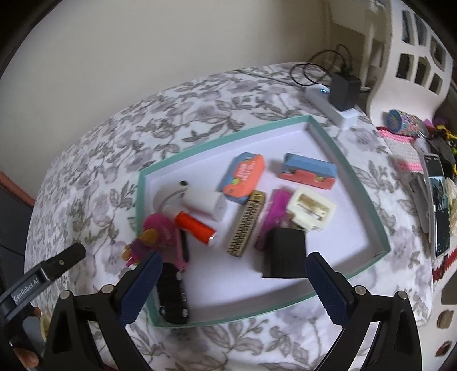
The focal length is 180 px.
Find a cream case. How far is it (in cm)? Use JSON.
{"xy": [312, 210], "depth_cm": 18.7}
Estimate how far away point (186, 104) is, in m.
0.366
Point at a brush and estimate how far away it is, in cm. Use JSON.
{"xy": [245, 226], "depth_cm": 19.4}
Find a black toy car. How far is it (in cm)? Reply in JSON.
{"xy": [172, 296], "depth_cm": 16.4}
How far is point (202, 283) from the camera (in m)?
0.195
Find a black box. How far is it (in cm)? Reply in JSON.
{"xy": [285, 253], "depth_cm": 15.7}
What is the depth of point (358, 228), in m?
0.182
